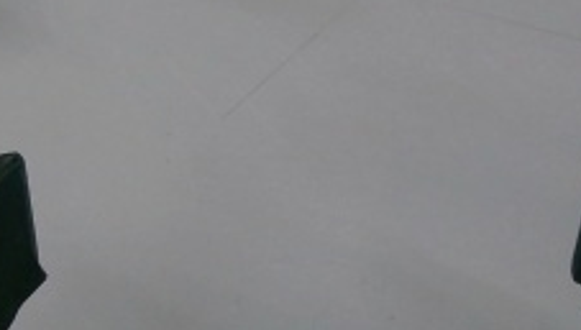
The z-distance from the camera to the spot at pixel 392,177 is 7.5 in.
The distance between the lens and the spot at pixel 75,208 is 6.8 in.
The picture puts the spot at pixel 16,139 at a depth of 7.8 in.
From the lens, the spot at pixel 1,44 is about 9.6 in away.
Measured from the camera, the farther of the spot at pixel 72,165 and the spot at pixel 93,282 is the spot at pixel 72,165.
The spot at pixel 57,190 has a depth from the camera of 7.0 in.
Going straight from the spot at pixel 72,165 to the spot at pixel 75,208 covers 0.8 in.
